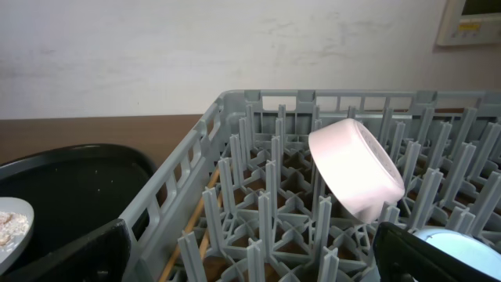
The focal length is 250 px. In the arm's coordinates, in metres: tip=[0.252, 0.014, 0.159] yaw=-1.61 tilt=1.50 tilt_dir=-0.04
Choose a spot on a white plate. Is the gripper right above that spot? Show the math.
White plate: at (12, 204)
Spot straight below the gripper: below the image
Error right in the image ≈ -0.339 m
Error up in the image ≈ 0.197 m
Image right, in the arm's axes = (cos(yaw), sin(yaw)) = (cos(-1.61), sin(-1.61)) = (-0.039, -0.999)
Image up, in the arm's axes = (-sin(yaw), cos(yaw)) = (0.999, -0.039)
Move = error right × image right + error up × image up = -0.339 × (-0.039, -0.999) + 0.197 × (0.999, -0.039) = (0.210, 0.331) m
Goal = tip + move = (0.252, 0.014) + (0.210, 0.331) = (0.462, 0.345) m
Distance to move = √(0.210² + 0.331²) = 0.392 m
Lined up (within 0.02 m)? 0.392 ≥ 0.02, so no
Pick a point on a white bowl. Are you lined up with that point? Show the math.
White bowl: at (355, 167)
Spot straight below the gripper: below the image
Error right in the image ≈ 0.099 m
Error up in the image ≈ 0.135 m
Image right, in the arm's axes = (cos(yaw), sin(yaw)) = (cos(-1.61), sin(-1.61)) = (-0.039, -0.999)
Image up, in the arm's axes = (-sin(yaw), cos(yaw)) = (0.999, -0.039)
Move = error right × image right + error up × image up = 0.099 × (-0.039, -0.999) + 0.135 × (0.999, -0.039) = (0.131, -0.104) m
Goal = tip + move = (0.252, 0.014) + (0.131, -0.104) = (0.383, -0.090) m
Distance to move = √(0.131² + (-0.104)²) = 0.167 m
Lined up (within 0.02 m)? 0.167 ≥ 0.02, so no
